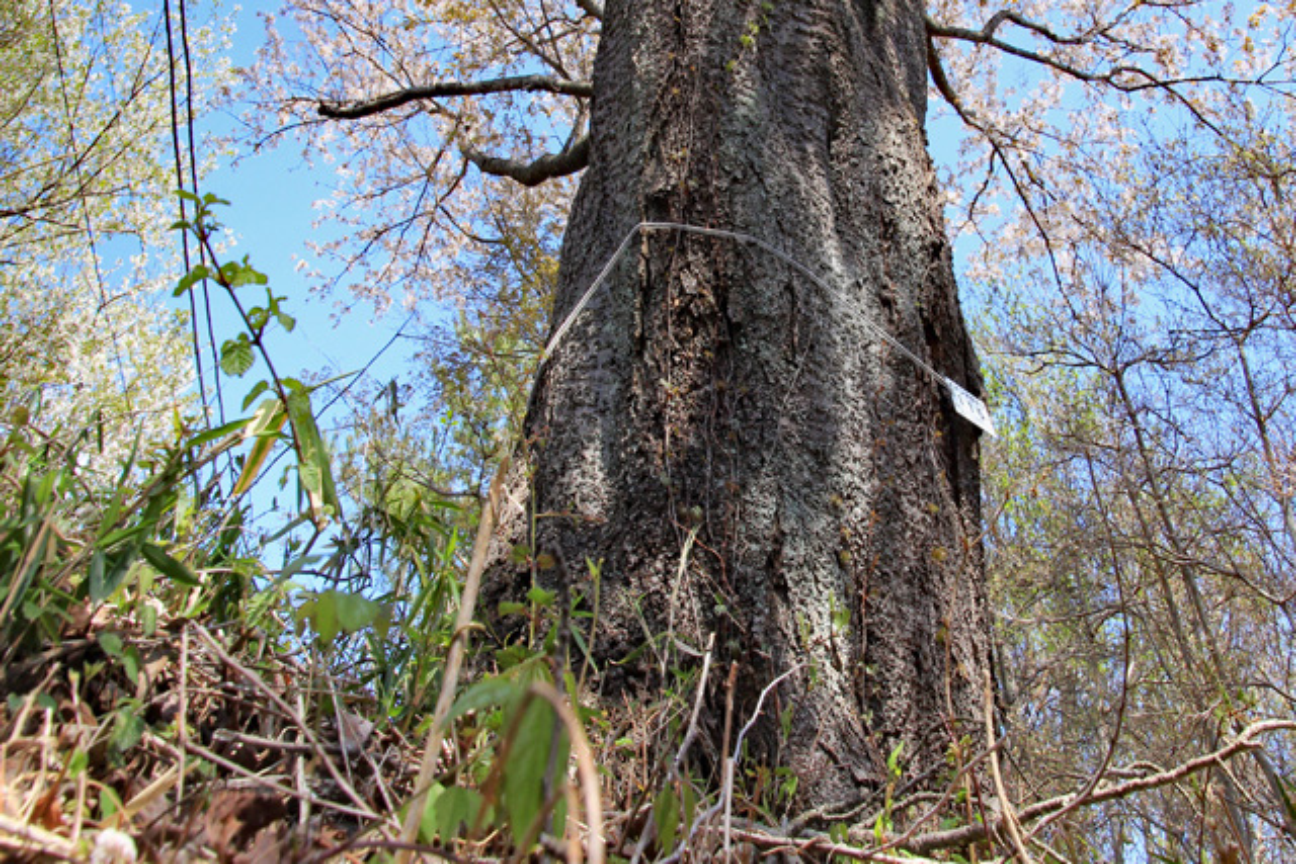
Out of the twig @ (x=254, y=775) and the green leaf @ (x=531, y=771), closest to the camera is the green leaf.
In reality, the green leaf @ (x=531, y=771) is 4.1 cm wide.
